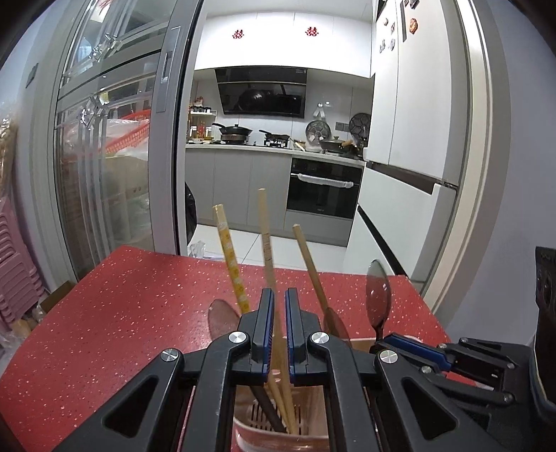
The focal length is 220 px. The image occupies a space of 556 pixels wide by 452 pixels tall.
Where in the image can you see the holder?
[278, 440]

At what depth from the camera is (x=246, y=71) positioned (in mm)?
1682

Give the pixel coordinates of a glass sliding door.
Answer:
[111,155]

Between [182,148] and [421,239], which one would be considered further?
[421,239]

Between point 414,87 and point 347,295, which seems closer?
point 347,295

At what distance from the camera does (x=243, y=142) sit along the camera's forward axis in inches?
76.72

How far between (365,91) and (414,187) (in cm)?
188.9

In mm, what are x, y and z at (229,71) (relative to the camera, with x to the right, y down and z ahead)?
(-470, -1495, 1702)

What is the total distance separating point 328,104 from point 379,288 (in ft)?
7.503

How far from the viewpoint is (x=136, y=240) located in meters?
0.631

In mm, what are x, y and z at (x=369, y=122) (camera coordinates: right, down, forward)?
(933, -1081, 1946)

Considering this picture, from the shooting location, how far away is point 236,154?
1808 mm

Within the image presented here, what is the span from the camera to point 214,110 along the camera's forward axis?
2.140 m

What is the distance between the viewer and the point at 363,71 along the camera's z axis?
1460 mm

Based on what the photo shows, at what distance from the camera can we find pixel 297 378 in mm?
62

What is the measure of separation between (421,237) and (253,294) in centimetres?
44.8

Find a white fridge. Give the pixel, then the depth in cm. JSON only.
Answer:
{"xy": [413, 119], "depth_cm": 56.7}

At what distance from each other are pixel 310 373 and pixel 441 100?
25.53 inches

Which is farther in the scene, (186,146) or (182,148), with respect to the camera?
(186,146)

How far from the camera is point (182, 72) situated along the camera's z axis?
1.190 feet
